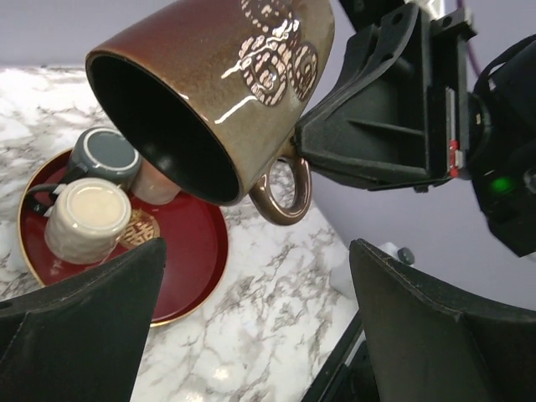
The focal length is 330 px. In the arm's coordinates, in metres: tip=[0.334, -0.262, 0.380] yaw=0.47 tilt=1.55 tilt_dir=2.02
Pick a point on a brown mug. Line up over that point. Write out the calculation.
Brown mug: pixel (207, 84)
Spot straight below the gripper: (256, 246)
Offset right in the picture ~ -0.055 m
Offset up in the picture ~ 0.003 m
Picture right, in the arm's axes = (cos(yaw), sin(yaw)) = (cos(0.47), sin(0.47)) = (0.892, 0.453)
Picture up, in the arm's axes = (-sin(yaw), cos(yaw)) = (-0.453, 0.892)
Move = offset right * picture right + offset up * picture up = -0.055 * (0.892, 0.453) + 0.003 * (-0.453, 0.892) = (-0.050, -0.022) m
Goal = tip + move = (0.334, -0.262) + (-0.050, -0.022) = (0.284, -0.284) m
Length of the move = sqrt((-0.050)**2 + (-0.022)**2) = 0.055 m
Already lined up (within 0.02 m)? 0.055 >= 0.02, so no
